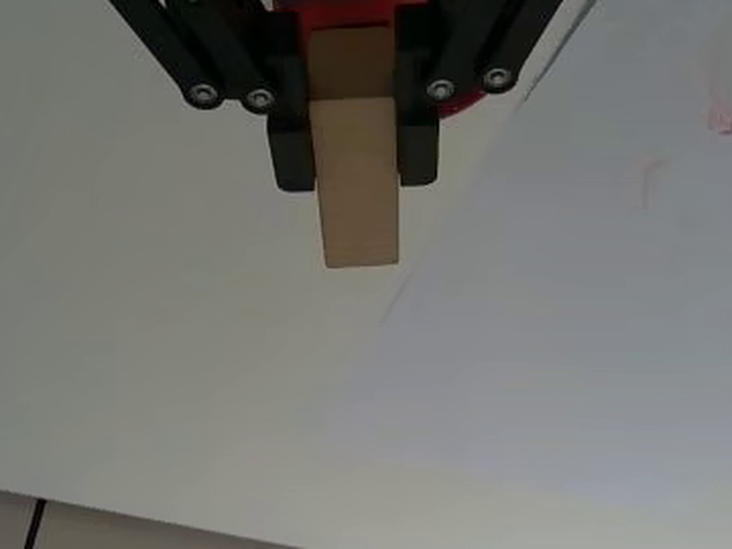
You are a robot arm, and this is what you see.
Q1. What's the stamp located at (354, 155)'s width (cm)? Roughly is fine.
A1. 2

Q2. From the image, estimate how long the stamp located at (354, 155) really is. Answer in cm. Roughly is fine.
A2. 5

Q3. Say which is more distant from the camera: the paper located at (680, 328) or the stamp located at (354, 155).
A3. paper

